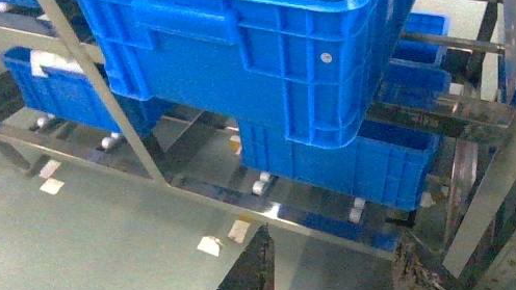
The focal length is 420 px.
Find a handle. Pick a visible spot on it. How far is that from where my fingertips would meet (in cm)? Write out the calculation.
Where the fingertips would meet: pixel (332, 242), depth ≈ 10.1 cm
Handle: pixel (165, 18), depth ≈ 37.9 cm
Forward = object depth - fingertip depth = 37.9 - 10.1 = 27.8 cm
Right of the fingertips ≈ -12.8 cm
Down from the fingertips ≈ -14.2 cm
Total distance = √(forward² + right² + down²) = √(27.8² + (-12.8)² + (-14.2)²) = 33.7 cm
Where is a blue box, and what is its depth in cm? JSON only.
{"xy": [260, 9], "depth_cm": 35.0}
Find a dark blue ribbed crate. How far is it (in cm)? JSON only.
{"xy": [438, 25], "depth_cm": 117.7}
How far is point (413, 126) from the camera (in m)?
0.52
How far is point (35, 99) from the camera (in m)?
1.13
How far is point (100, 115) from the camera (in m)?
1.06
